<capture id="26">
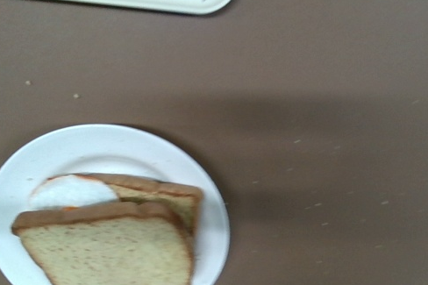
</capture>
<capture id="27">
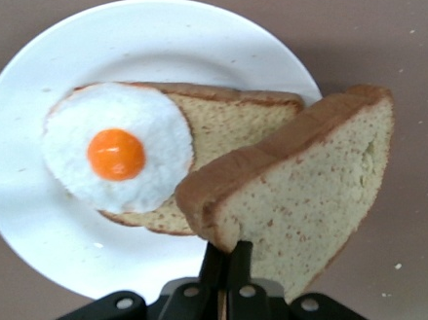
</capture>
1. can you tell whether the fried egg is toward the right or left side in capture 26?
left
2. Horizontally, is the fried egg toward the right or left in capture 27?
left
